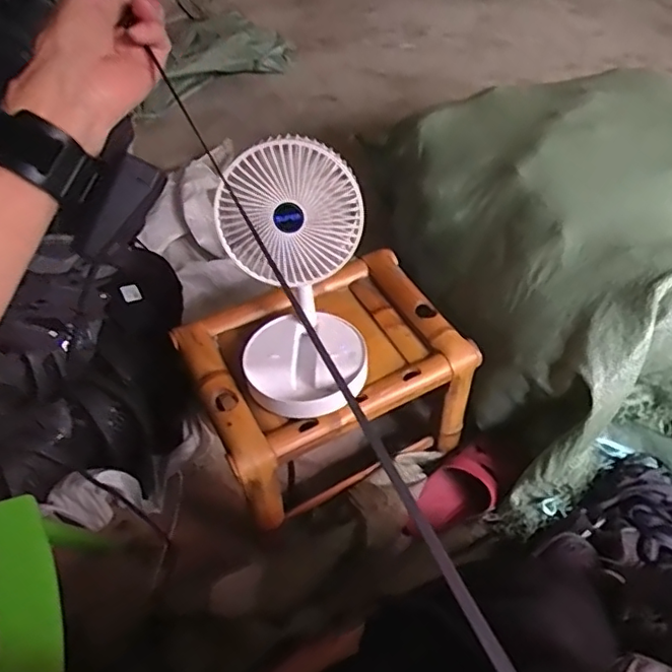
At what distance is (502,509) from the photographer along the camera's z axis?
87.5 centimetres

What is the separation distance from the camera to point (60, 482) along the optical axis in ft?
2.84

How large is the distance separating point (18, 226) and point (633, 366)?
26.74 inches

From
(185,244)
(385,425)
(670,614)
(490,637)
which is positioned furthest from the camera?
(185,244)

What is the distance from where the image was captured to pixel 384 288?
90.5cm

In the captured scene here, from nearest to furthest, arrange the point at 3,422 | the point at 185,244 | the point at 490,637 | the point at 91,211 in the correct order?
the point at 490,637 → the point at 91,211 → the point at 3,422 → the point at 185,244

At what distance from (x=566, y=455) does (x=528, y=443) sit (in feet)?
0.49

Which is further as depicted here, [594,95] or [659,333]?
[594,95]

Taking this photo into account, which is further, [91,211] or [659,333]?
[659,333]

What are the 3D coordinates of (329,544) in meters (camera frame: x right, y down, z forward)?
(-0.009, 0.291, 0.826)

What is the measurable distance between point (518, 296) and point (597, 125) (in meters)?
0.34

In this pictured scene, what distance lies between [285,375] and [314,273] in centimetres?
14.9

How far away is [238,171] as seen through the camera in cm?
63.8

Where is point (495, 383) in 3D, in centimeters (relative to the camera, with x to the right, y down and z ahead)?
(23.0, 6.8, 85.1)

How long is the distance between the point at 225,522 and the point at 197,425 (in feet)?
0.56

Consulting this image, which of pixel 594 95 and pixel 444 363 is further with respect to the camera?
pixel 594 95

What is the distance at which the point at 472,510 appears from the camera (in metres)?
0.88

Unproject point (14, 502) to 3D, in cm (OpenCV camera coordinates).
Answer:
(-35.1, 18.2, 64.6)

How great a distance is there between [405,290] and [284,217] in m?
0.28

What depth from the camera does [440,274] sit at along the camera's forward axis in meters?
1.02

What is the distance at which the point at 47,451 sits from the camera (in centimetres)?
84.9

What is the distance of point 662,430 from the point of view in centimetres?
89.4

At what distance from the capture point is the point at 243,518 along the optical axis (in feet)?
3.09
